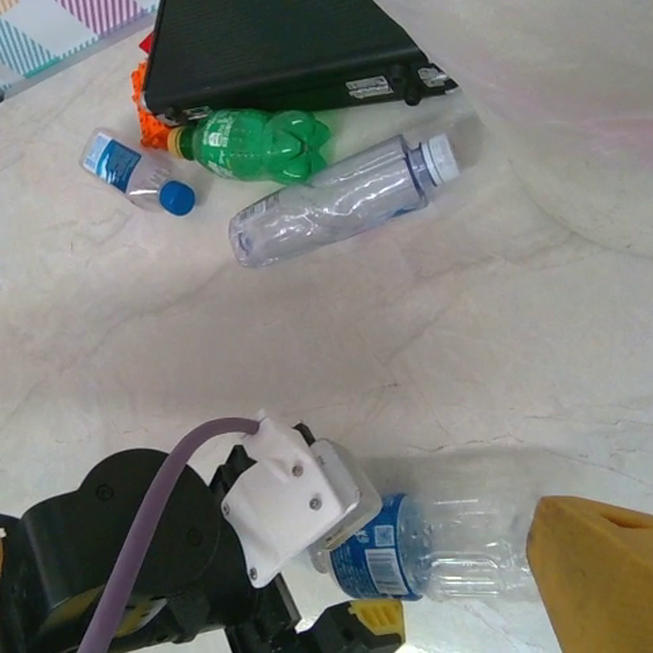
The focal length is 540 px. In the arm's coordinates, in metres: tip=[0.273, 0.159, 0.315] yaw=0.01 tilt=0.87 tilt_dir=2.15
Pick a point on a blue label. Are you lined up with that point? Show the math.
Blue label: pixel (373, 551)
Where the gripper would land, going straight down: (516, 477)
Gap right in the image ~ -0.075 m
Gap up in the image ~ -0.041 m
Image right, in the arm's axes = (cos(yaw), sin(yaw)) = (cos(0.01), sin(0.01)) = (1.000, 0.010)
Image up, in the arm's axes = (-sin(yaw), cos(yaw)) = (-0.010, 1.000)
Move = gap right * image right + gap up * image up = -0.075 * (1.000, 0.010) + (-0.041) * (-0.010, 1.000) = (-0.075, -0.042) m
New position = tip + move = (0.273, 0.159) + (-0.075, -0.042) = (0.198, 0.117) m
Length of the move = sqrt((-0.075)**2 + (-0.042)**2) = 0.086 m
Lined up (within 0.02 m)? 0.086 >= 0.02, so no
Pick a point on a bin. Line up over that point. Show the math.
Bin: pixel (587, 123)
Where the gripper would land, going straight down: (516, 477)
Gap right in the image ~ 0.061 m
Gap up in the image ~ 0.109 m
Image right, in the arm's axes = (cos(yaw), sin(yaw)) = (cos(0.01), sin(0.01)) = (1.000, 0.010)
Image up, in the arm's axes = (-sin(yaw), cos(yaw)) = (-0.010, 1.000)
Move = gap right * image right + gap up * image up = 0.061 * (1.000, 0.010) + 0.109 * (-0.010, 1.000) = (0.060, 0.110) m
New position = tip + move = (0.273, 0.159) + (0.060, 0.110) = (0.333, 0.269) m
Length of the move = sqrt(0.060**2 + 0.110**2) = 0.125 m
Lined up before the move (within 0.02 m)? 0.125 >= 0.02, so no
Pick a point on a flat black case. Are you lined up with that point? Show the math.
Flat black case: pixel (272, 49)
Where the gripper would land, going straight down: (516, 477)
Gap right in the image ~ -0.130 m
Gap up in the image ~ 0.333 m
Image right, in the arm's axes = (cos(yaw), sin(yaw)) = (cos(0.01), sin(0.01)) = (1.000, 0.010)
Image up, in the arm's axes = (-sin(yaw), cos(yaw)) = (-0.010, 1.000)
Move = gap right * image right + gap up * image up = -0.130 * (1.000, 0.010) + 0.333 * (-0.010, 1.000) = (-0.133, 0.332) m
New position = tip + move = (0.273, 0.159) + (-0.133, 0.332) = (0.140, 0.491) m
Length of the move = sqrt((-0.133)**2 + 0.332**2) = 0.358 m
Lined up (within 0.02 m)? 0.358 >= 0.02, so no
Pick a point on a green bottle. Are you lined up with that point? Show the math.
Green bottle: pixel (253, 144)
Where the gripper would land, going straight down: (516, 477)
Gap right in the image ~ -0.157 m
Gap up in the image ~ 0.264 m
Image right, in the arm's axes = (cos(yaw), sin(yaw)) = (cos(0.01), sin(0.01)) = (1.000, 0.010)
Image up, in the arm's axes = (-sin(yaw), cos(yaw)) = (-0.010, 1.000)
Move = gap right * image right + gap up * image up = -0.157 * (1.000, 0.010) + 0.264 * (-0.010, 1.000) = (-0.160, 0.262) m
New position = tip + move = (0.273, 0.159) + (-0.160, 0.262) = (0.113, 0.421) m
Length of the move = sqrt((-0.160)**2 + 0.262**2) = 0.307 m
Lined up (within 0.02 m)? 0.307 >= 0.02, so no
